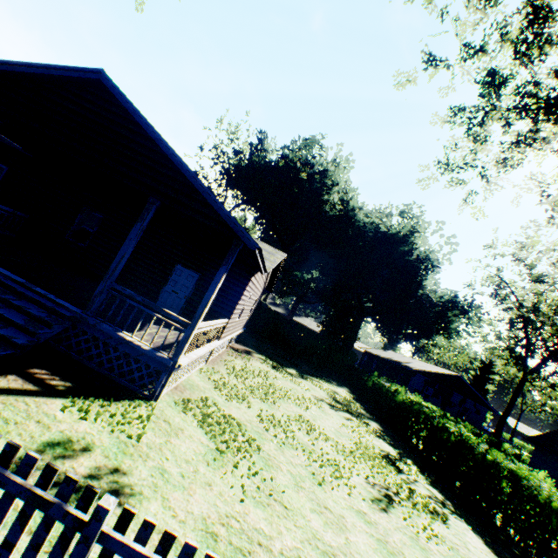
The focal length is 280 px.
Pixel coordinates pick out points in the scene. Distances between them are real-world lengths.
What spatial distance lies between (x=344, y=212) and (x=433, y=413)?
93.3 feet

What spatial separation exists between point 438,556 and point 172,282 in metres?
11.8

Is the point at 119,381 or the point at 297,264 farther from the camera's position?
the point at 297,264

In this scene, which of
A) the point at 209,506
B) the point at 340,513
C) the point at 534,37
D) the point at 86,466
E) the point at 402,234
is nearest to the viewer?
the point at 86,466

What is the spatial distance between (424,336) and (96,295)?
43585mm

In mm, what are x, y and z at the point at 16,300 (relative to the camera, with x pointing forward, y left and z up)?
(6512, 6135, -499)

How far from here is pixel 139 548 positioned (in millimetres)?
2252

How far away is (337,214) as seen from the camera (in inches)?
1555

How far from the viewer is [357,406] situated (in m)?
19.2

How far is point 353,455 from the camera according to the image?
980cm

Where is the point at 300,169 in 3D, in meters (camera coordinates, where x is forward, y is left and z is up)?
(40.41, -3.09, 15.85)

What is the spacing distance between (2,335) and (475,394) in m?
44.6

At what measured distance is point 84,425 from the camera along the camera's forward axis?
193 inches

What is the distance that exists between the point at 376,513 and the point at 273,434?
10.4 feet

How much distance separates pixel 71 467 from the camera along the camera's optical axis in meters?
3.98

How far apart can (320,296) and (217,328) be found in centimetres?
4323

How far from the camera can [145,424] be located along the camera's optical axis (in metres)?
5.71

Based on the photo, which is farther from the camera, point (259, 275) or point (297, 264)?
point (297, 264)

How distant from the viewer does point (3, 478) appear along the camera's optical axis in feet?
7.53

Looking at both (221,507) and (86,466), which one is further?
(221,507)

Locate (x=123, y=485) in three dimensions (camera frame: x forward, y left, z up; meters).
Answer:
(4.13, 2.30, -3.05)

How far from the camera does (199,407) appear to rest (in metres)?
7.57

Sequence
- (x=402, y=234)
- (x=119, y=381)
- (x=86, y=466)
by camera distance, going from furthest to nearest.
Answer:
(x=402, y=234)
(x=119, y=381)
(x=86, y=466)
